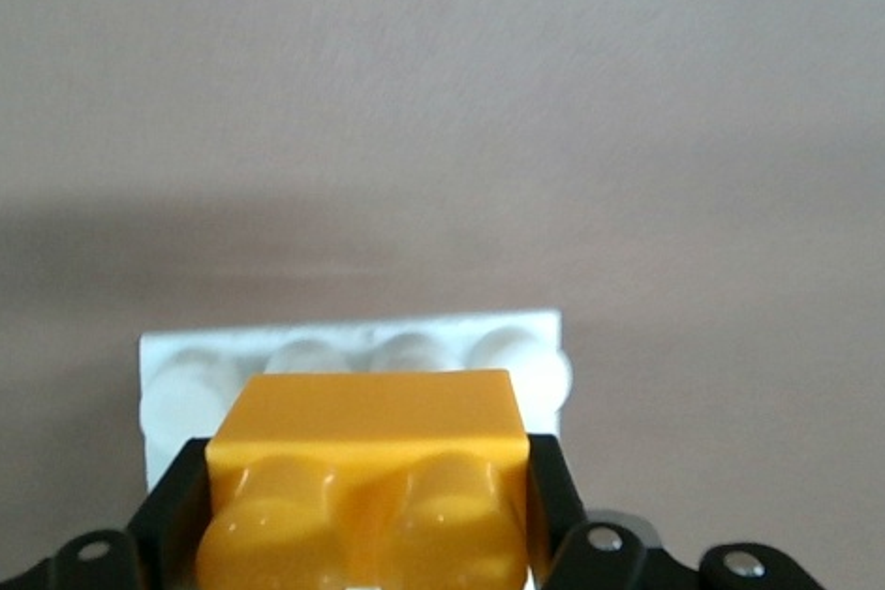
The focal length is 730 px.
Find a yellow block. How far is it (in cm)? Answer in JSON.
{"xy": [372, 480], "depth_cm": 14.1}
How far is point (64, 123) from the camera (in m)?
0.207
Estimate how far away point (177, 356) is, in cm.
21.4
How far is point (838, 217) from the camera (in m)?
0.256
